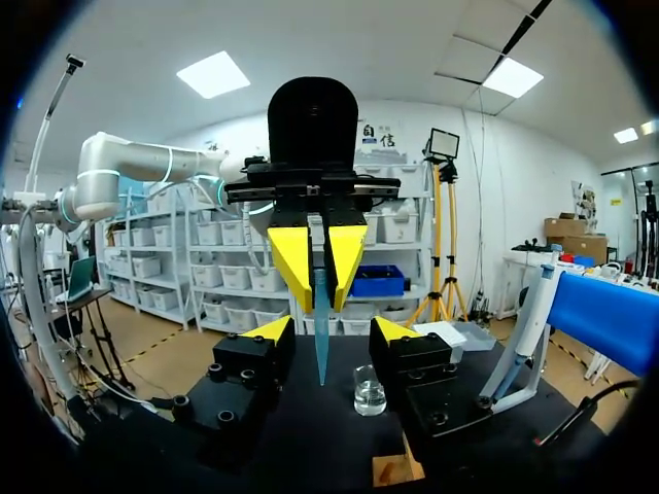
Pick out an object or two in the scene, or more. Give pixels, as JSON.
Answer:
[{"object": "tube", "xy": [320, 340]}]

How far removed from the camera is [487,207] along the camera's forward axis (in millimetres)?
2089

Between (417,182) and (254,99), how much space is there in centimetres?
203.0

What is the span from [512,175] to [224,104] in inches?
147.13

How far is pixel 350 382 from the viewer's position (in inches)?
15.53

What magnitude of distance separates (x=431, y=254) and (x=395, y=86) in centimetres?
181.8

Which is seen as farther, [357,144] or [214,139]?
[214,139]

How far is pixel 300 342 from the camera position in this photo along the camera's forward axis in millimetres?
587

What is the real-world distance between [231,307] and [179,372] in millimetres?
892

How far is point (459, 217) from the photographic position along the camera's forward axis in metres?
2.126

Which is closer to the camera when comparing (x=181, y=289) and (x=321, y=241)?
(x=321, y=241)

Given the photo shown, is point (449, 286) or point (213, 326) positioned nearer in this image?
point (449, 286)

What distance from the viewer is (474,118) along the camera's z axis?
2049 millimetres

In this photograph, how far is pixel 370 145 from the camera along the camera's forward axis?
219.8cm

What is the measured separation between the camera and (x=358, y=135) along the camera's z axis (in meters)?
2.207

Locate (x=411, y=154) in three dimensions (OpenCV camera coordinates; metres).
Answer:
(0.854, -0.939, 2.160)

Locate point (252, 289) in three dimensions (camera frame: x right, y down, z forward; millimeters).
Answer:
(-752, 460, 1888)

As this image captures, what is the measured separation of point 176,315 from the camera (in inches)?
78.92
